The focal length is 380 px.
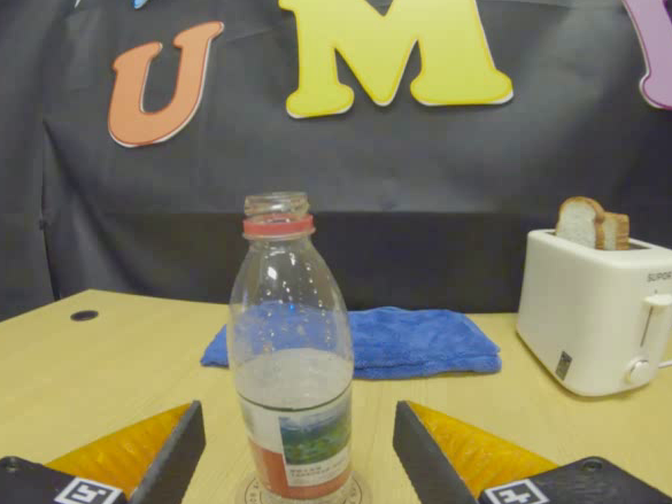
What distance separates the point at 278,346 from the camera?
0.473 feet

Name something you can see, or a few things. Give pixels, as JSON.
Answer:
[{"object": "water bottle", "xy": [293, 367]}]

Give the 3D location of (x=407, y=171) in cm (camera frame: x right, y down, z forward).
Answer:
(10.7, -13.4, 52.7)

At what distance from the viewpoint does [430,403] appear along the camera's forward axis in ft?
1.097

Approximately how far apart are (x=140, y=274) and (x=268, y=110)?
19.44 inches

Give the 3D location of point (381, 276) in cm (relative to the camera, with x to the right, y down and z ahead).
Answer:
(7.3, 4.3, 57.9)

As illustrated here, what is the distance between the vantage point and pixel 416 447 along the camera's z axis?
113 millimetres

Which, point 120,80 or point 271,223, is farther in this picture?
point 120,80

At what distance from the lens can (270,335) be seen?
0.144 meters

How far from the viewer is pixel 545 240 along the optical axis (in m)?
0.400

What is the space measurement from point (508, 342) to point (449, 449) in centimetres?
40.9

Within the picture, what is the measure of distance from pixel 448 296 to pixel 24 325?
2.494 ft

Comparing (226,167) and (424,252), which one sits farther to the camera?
(226,167)

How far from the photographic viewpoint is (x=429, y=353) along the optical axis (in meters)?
0.414

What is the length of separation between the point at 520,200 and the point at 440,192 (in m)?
0.120

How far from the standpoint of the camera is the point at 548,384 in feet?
1.106

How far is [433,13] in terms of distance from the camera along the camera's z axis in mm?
467

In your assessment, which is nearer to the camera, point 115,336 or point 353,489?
point 353,489
